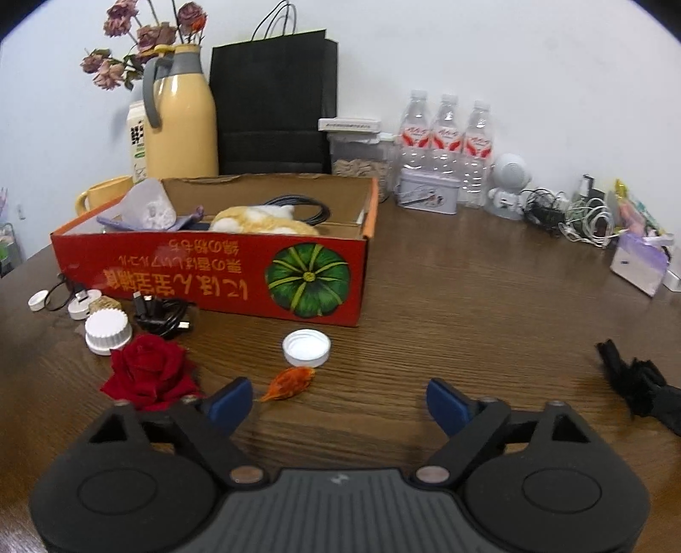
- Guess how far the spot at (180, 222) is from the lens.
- 12.4 inches
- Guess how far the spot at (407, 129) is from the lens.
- 20.7 inches
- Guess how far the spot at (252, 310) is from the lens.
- 9.3 inches
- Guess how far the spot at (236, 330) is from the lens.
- 8.8 inches
